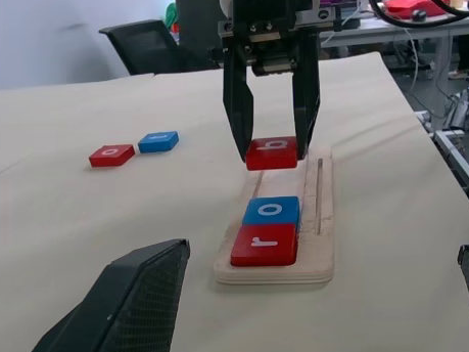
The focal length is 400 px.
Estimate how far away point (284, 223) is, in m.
0.223
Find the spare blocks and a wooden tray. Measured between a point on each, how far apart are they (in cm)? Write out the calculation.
Spare blocks: pixel (109, 157), depth: about 36.0 cm
Wooden tray: pixel (323, 238), depth: about 21.9 cm
Gap across the image: about 19.6 cm
Depth gap = 36.0 - 21.9 = 14.1 cm
Total distance = sqrt(gap across the image^2 + depth gap^2) = sqrt(19.6^2 + 14.1^2) = 24.1 cm
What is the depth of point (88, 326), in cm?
6.2
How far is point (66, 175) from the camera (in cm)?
35.9
